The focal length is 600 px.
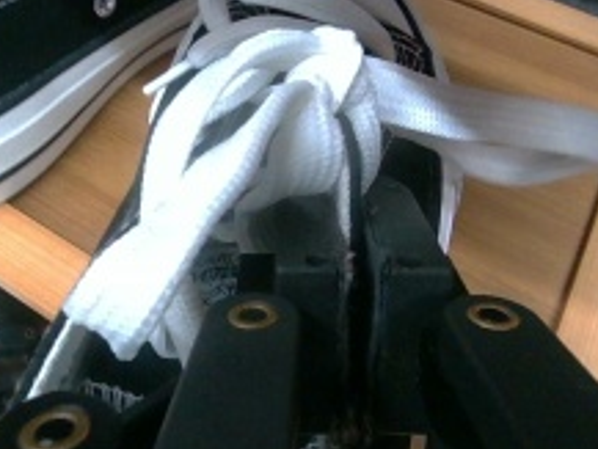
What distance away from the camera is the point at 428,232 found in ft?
0.294

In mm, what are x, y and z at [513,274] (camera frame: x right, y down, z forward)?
(66, 15, 188)

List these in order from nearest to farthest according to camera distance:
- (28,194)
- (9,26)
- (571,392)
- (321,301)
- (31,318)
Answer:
1. (571,392)
2. (321,301)
3. (9,26)
4. (28,194)
5. (31,318)

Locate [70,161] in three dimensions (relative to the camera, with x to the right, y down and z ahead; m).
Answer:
(-0.076, -0.021, 0.196)

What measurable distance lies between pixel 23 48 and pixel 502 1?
200 millimetres

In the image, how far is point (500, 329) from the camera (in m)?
0.071

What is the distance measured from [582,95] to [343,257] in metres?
0.191

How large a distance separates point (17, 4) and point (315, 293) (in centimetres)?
12.4

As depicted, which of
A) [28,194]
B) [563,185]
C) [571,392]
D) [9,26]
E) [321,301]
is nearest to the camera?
[571,392]

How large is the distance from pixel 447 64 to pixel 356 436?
0.187 meters

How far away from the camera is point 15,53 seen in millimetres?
159

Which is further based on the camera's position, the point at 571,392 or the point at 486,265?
the point at 486,265

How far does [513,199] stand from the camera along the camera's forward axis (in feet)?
0.671

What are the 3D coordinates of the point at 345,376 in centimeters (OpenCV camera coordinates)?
(0.6, 2.1, 8.4)

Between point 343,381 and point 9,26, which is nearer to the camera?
point 343,381

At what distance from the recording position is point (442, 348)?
0.073 metres

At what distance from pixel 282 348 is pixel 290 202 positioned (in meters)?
0.037

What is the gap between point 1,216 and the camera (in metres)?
0.178

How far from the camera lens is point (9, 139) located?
16.6 centimetres

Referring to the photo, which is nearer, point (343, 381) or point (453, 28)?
point (343, 381)

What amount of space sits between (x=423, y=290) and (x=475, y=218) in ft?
0.416

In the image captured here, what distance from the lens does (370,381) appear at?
0.276 feet

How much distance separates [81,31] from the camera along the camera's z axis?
0.568ft
